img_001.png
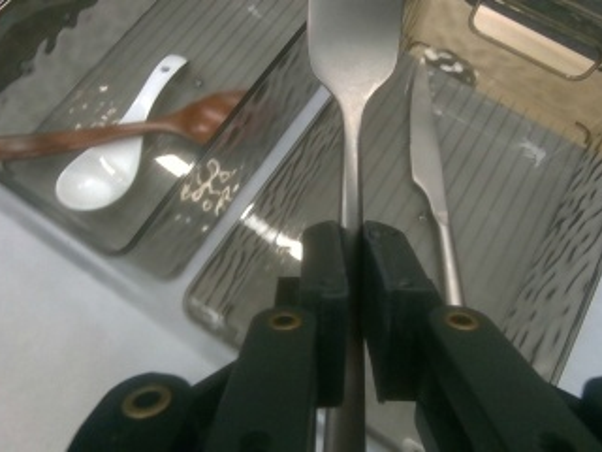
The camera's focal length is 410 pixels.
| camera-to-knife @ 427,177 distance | 27.7 centimeters |
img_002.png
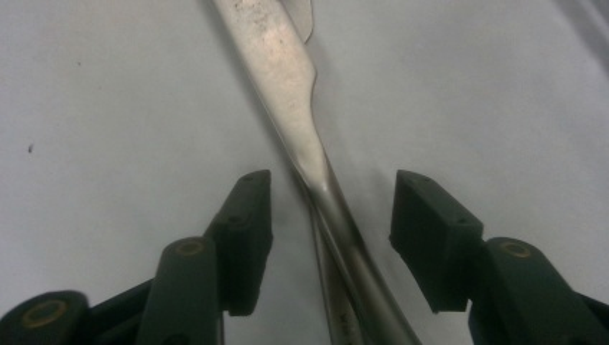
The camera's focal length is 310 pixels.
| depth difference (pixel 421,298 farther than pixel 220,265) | 4.9 centimeters |
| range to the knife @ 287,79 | 9.8 centimeters |
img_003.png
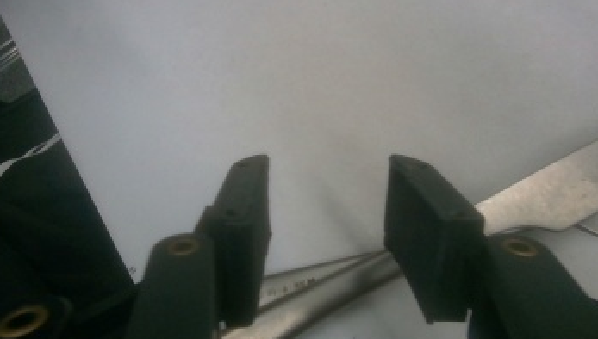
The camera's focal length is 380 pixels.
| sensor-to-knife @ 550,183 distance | 12.6 centimeters |
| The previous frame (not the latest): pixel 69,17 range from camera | 11.0 centimeters |
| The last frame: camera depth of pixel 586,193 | 12.5 centimeters |
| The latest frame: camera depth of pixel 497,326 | 5.9 centimeters |
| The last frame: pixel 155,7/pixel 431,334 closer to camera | pixel 431,334 |
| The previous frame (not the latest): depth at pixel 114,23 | 11.1 centimeters |
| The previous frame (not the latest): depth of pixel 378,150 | 11.5 centimeters |
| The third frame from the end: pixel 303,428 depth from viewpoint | 4.8 centimeters |
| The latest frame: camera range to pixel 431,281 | 7.6 centimeters |
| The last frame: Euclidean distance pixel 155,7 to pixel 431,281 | 19.4 centimeters |
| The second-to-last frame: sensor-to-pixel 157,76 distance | 11.2 centimeters |
